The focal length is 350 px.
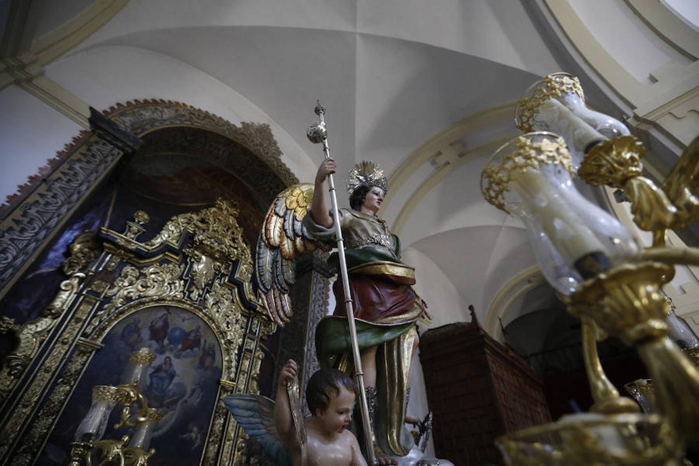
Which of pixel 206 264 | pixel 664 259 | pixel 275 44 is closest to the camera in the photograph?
pixel 664 259

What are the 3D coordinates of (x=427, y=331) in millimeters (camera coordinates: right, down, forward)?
(1168, 1460, 5277)

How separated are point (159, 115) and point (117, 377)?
226 cm

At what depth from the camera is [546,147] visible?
26.9 inches

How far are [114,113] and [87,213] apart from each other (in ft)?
2.85

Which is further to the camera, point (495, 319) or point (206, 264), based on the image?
point (495, 319)

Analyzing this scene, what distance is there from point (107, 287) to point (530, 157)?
3019 mm

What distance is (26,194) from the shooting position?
2.26 m

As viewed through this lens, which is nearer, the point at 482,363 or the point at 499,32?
the point at 499,32

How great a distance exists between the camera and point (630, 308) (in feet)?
1.51

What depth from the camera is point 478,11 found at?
3.67 meters

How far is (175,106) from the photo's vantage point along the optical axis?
3.51m

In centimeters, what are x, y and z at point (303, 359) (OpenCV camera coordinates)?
(-42, 115, 322)

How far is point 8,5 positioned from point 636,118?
4.16 metres

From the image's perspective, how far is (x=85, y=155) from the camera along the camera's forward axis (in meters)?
2.65

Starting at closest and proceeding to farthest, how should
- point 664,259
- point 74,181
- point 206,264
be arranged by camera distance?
point 664,259 < point 74,181 < point 206,264

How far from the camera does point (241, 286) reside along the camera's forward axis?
11.6 feet

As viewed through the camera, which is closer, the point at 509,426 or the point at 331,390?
the point at 331,390

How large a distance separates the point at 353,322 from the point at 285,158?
359 centimetres

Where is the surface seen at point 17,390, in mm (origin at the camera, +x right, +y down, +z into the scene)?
(-1950, 926, 2082)

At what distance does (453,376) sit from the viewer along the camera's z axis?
15.8ft

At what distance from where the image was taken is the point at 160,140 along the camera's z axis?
338 centimetres

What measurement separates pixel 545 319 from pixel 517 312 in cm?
264
